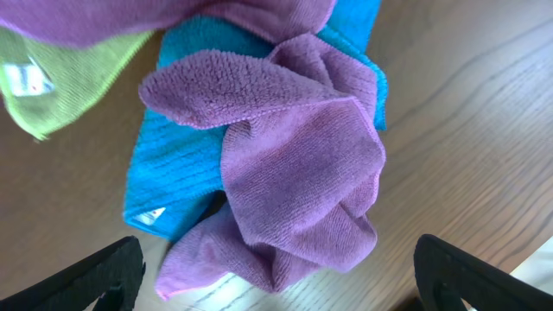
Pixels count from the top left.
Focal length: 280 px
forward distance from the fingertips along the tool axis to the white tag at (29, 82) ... 5 inches
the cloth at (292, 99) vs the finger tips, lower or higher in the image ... higher
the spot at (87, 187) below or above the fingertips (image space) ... above
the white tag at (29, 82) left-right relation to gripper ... left
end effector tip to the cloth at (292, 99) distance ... 3 inches
